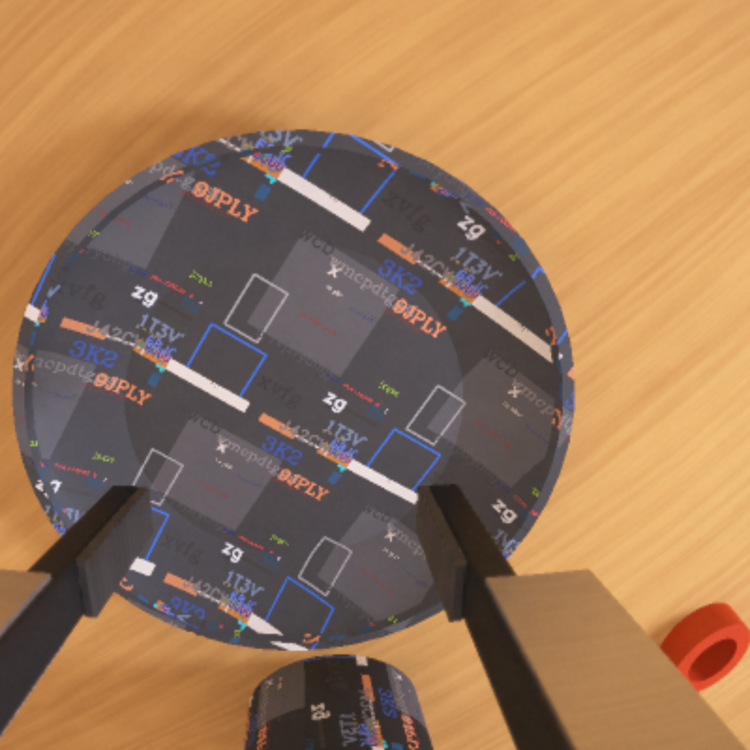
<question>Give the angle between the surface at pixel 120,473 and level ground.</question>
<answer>27 deg.</answer>
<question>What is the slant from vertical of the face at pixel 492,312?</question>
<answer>59 deg.</answer>
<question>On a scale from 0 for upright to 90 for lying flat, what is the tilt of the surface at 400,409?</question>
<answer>90 deg.</answer>
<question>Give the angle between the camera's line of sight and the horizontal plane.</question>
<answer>68 deg.</answer>
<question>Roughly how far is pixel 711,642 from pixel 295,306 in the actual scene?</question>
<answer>0.26 m.</answer>
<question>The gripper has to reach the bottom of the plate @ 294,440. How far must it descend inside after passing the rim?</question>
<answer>0.02 m.</answer>
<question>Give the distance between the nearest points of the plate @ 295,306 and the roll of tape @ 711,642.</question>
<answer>0.14 m.</answer>
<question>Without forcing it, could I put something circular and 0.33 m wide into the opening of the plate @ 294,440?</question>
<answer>No.</answer>
